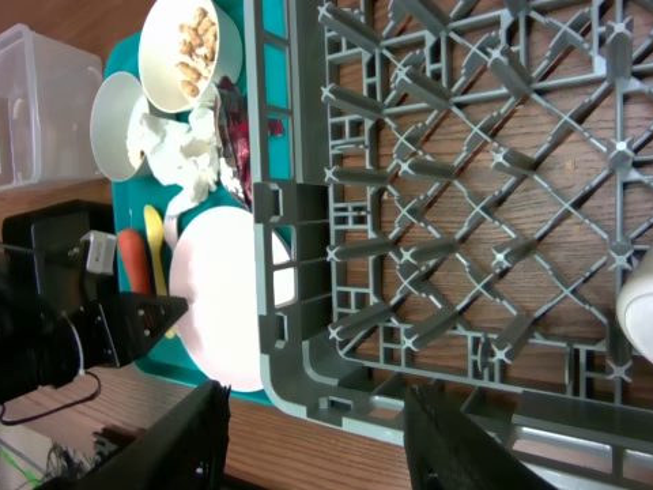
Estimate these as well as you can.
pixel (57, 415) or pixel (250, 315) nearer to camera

pixel (250, 315)

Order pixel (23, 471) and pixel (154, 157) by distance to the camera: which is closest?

pixel (154, 157)

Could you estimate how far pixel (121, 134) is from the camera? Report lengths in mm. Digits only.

535

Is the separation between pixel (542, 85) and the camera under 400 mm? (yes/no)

yes

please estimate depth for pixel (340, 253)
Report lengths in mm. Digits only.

303

